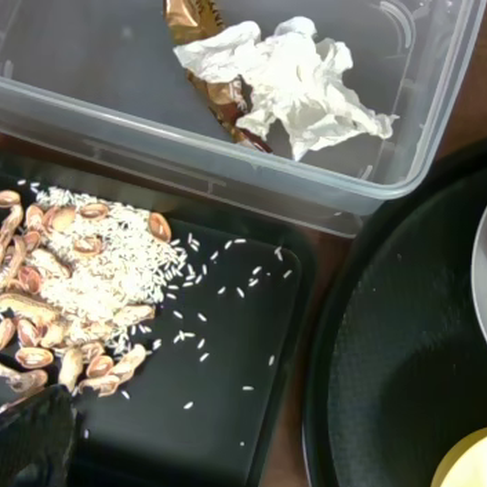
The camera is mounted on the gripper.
Hey, if I want the gripper to line up with the white napkin near <290, 68>, should it head down or up in the picture? Format: JSON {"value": "up"}
what's the camera-frame offset from the gold-brown wrapper near <222, 98> to the white napkin near <290, 68> (left/right, up/down, forward/back)? I need it in inches. Use signs: + is right and down and forward. Format: JSON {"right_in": 1.7, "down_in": -0.5, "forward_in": -0.7}
